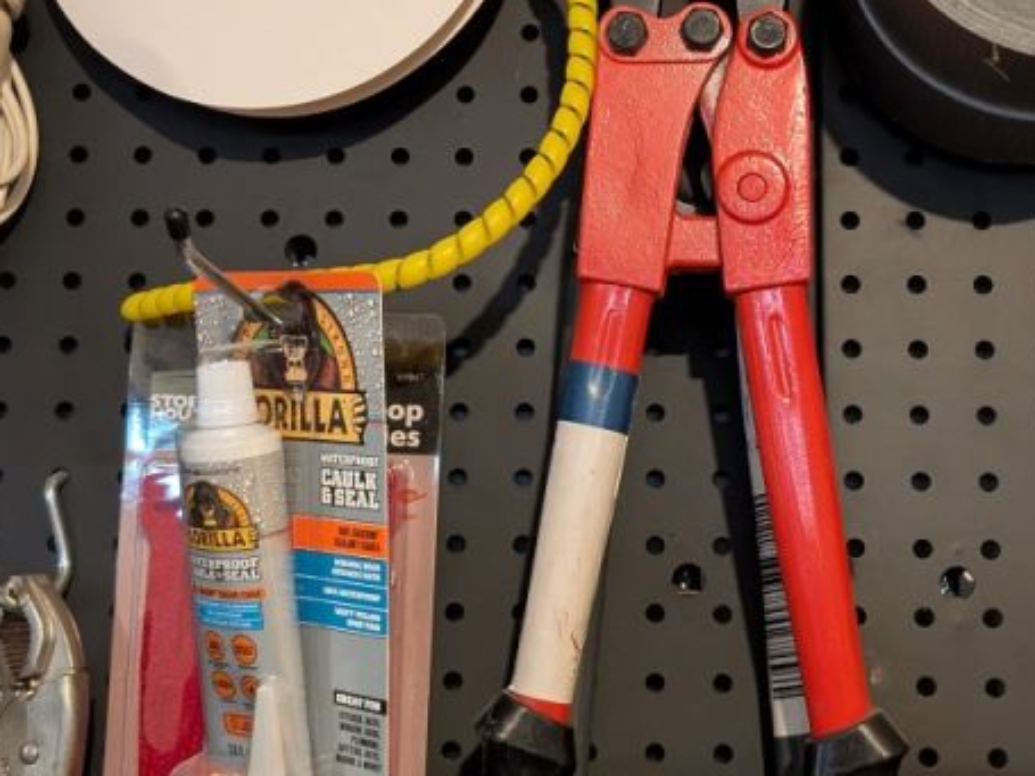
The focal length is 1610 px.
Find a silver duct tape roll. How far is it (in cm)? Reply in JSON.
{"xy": [1027, 12], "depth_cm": 47.1}
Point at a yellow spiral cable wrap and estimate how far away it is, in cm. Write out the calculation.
Pixel: (537, 158)
Edges: (142, 322), (594, 5)
Size in the image = sqrt((594 - 142)^2 + (322 - 5)^2) = 552 px
Real size: about 17.5 cm
Distance from the camera = focal length * real size / size in the image = 1610 * 17.5 / 552 = 51.0 cm
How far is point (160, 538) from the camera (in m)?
0.551
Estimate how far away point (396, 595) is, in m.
0.540
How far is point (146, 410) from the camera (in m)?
0.556
